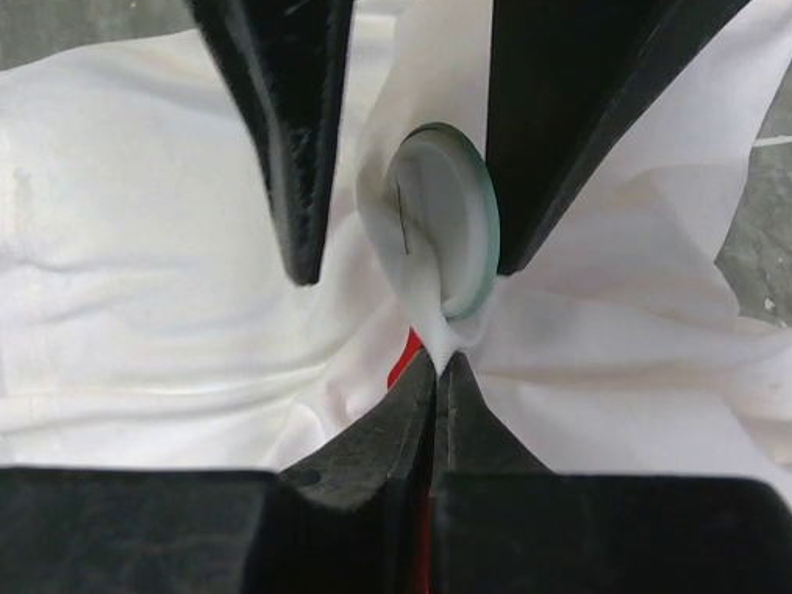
What's the along-axis gap between the gripper tips and the white cloth at (146, 336)?
A. 39mm
B. 19mm
C. 81mm
D. 9mm
C
For alignment with the white cloth at (146, 336), would you move the gripper left or right?
A. right
B. left
B
